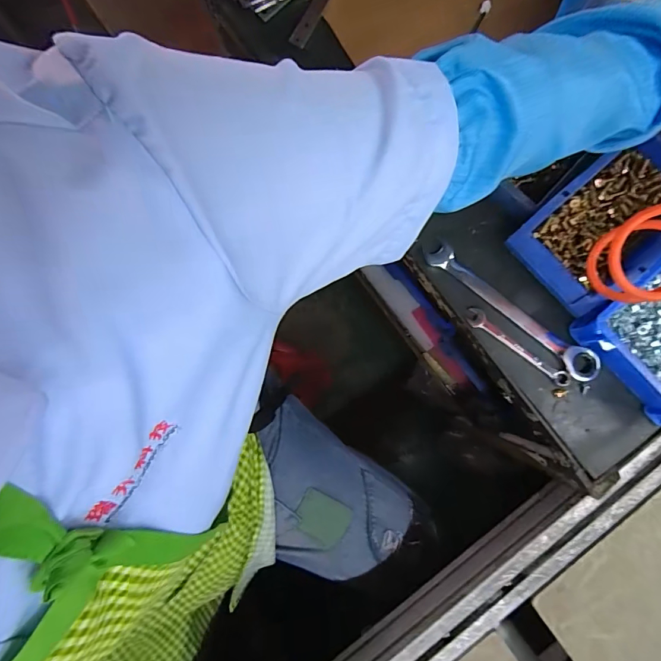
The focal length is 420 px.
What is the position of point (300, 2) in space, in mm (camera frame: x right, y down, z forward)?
(-36, -417, 516)

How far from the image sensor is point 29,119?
127 millimetres

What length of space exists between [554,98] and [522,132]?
3.0 centimetres

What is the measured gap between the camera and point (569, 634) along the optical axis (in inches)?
16.51

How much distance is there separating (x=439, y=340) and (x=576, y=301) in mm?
442

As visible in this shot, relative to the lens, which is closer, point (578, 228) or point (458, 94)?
point (458, 94)

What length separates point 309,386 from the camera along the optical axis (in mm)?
1187

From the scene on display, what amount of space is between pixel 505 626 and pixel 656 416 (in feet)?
0.91

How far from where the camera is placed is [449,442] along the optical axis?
1.08m

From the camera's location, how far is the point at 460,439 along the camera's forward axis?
1.05 metres

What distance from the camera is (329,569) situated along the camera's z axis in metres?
0.57

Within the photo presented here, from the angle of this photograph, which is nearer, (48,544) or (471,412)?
(48,544)

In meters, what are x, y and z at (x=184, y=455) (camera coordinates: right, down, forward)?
(-0.081, 0.070, 0.243)

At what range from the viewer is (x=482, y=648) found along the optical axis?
425 millimetres

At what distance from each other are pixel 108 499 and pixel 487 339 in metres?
0.38

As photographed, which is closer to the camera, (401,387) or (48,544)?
(48,544)

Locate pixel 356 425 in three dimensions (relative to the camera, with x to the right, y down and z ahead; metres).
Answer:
(0.080, 0.267, 1.181)

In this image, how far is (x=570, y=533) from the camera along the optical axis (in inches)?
17.04

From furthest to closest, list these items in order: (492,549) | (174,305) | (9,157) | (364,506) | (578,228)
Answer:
(364,506) > (492,549) > (578,228) > (174,305) > (9,157)

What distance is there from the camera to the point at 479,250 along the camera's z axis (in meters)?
0.47

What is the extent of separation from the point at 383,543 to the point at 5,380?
52.6 centimetres

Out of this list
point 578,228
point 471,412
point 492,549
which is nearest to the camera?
point 578,228

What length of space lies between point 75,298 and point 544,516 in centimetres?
49.7
